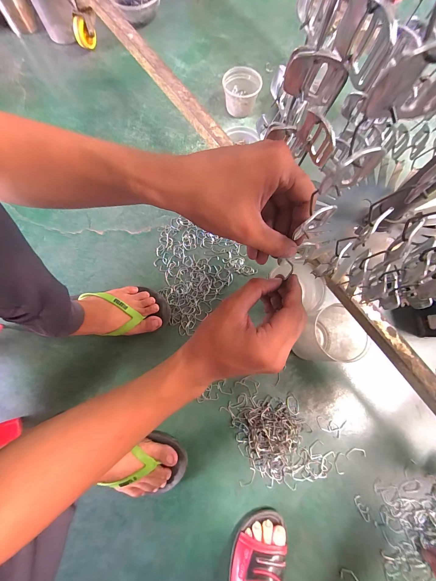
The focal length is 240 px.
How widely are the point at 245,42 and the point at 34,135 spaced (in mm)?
883

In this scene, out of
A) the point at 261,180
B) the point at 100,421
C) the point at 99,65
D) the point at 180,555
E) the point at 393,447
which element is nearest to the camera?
the point at 261,180

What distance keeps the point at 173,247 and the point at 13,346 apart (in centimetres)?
41.7

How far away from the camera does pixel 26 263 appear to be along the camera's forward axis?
0.27 m

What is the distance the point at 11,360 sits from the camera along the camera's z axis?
52.1 centimetres

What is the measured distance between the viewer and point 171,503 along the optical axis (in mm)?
469

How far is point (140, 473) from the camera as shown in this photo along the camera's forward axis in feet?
1.43

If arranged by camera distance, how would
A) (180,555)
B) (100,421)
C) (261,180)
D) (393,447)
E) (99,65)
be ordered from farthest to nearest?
(99,65) > (393,447) > (180,555) > (100,421) > (261,180)

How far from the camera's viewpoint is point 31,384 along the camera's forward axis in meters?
0.51

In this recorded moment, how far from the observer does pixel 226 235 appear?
20.1 centimetres

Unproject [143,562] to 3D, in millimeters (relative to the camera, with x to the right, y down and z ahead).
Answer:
(-138, 505, 443)

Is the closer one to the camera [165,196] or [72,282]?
[165,196]

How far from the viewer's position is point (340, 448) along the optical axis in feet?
1.63

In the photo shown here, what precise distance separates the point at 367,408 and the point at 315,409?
0.12 meters

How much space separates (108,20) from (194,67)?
0.25 m

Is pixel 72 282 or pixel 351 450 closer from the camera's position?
pixel 351 450

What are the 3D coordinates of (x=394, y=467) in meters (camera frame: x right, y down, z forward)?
(0.365, 0.366, 0.495)

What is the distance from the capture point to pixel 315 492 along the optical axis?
1.573ft

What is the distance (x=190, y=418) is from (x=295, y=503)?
10.42 inches

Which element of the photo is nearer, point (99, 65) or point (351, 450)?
point (351, 450)

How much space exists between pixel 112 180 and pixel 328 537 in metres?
0.70

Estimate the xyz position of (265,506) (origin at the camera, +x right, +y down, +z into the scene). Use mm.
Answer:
(92, 424, 470)

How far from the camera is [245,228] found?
0.616 feet
